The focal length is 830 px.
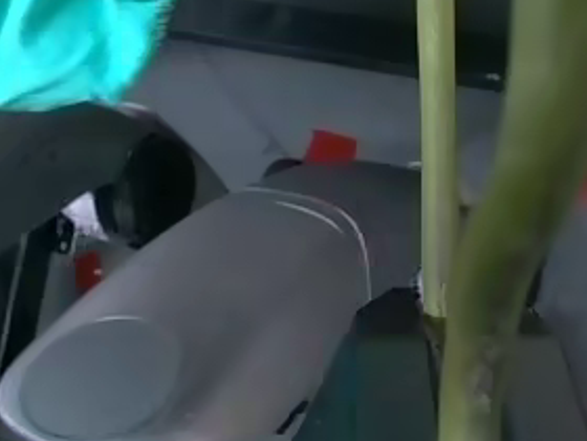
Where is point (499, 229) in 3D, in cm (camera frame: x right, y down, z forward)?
(1.5, 0.1, 6.1)

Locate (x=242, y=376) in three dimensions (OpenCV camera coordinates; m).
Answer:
(-0.017, 0.052, 0.279)

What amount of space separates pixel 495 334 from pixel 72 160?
1.796 feet

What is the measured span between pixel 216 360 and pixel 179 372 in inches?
0.52

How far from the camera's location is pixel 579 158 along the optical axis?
59 millimetres

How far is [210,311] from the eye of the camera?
0.29 meters

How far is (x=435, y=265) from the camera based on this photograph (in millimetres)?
88

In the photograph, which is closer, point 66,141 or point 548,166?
point 548,166

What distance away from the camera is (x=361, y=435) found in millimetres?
69

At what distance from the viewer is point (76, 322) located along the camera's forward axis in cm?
29.7

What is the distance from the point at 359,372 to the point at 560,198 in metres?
0.03

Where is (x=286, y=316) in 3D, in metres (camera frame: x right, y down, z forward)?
(-0.002, 0.035, 0.304)

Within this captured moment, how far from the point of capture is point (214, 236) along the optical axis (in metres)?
0.33

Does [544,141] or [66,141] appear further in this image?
[66,141]

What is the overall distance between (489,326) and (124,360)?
227 mm

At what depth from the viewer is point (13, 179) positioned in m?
0.52

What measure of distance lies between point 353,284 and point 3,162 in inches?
10.70

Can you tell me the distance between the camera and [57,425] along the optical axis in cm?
26.7

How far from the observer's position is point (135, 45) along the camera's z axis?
0.17m

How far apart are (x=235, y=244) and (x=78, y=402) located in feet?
0.29
